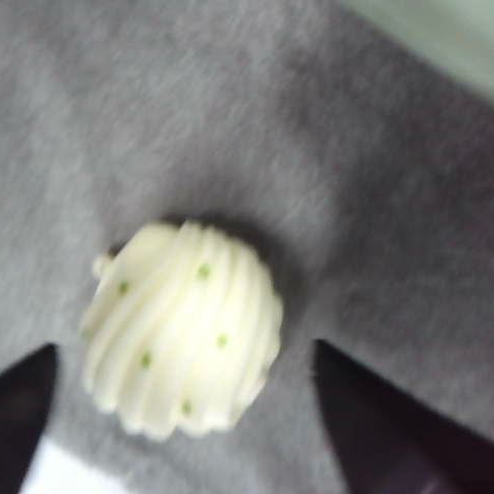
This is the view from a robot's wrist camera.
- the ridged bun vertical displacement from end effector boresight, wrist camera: up by 0.014 meters
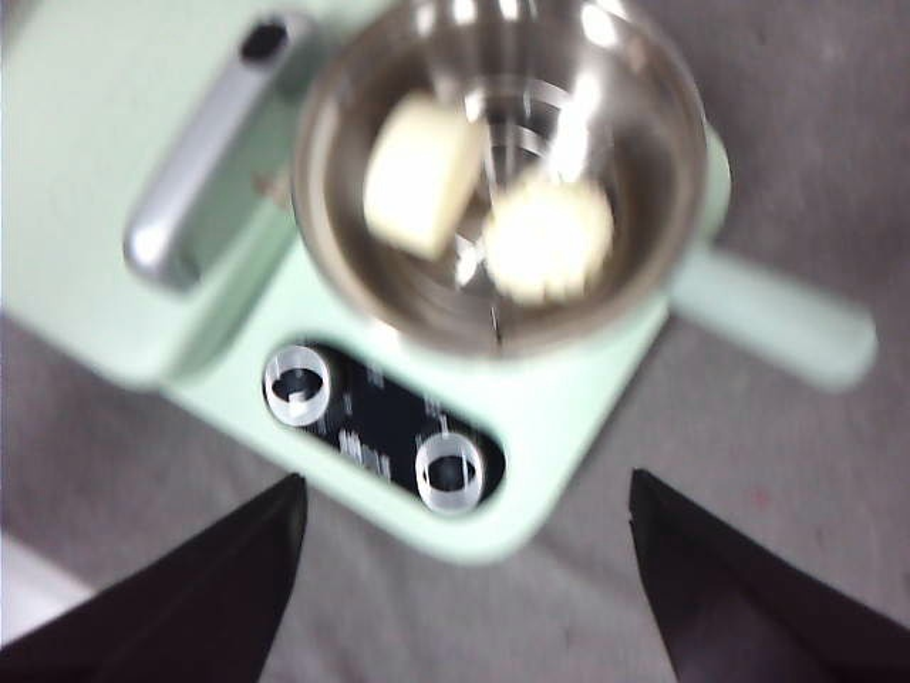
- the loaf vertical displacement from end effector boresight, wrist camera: up by 0.041 meters
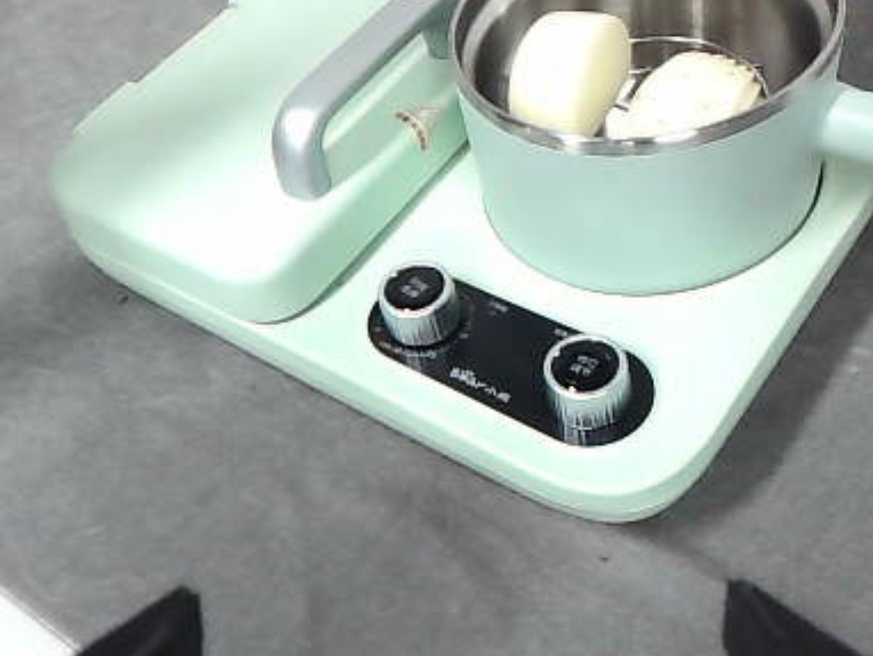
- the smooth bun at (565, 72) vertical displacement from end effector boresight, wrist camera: up by 0.032 meters
